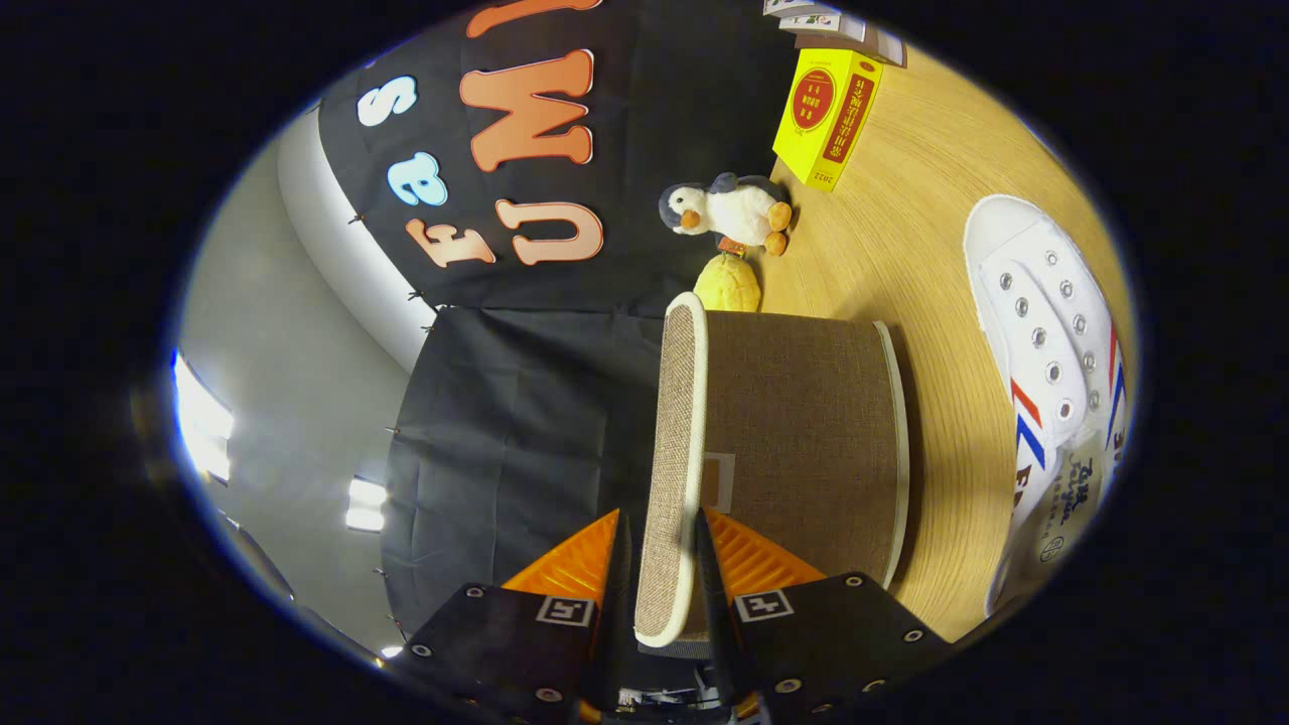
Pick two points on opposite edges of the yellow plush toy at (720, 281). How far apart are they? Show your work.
Real size ≈ 11.3 cm
Edge pixels: (697, 280), (758, 283)
Apparent size = √((758 − 697)² + (283 − 280)²) = 61 px
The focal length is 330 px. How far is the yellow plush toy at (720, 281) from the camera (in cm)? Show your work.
Distance from the camera = focal length × real size ÷ apparent size = 330 × 11.3 ÷ 61 = 61.1 cm
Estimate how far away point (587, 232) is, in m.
0.840
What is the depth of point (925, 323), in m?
0.193
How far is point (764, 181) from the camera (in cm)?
43.4
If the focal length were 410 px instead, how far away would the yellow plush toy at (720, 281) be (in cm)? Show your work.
Distance from the camera = focal length × real size ÷ apparent size = 410 × 11.3 ÷ 61 = 76.0 cm
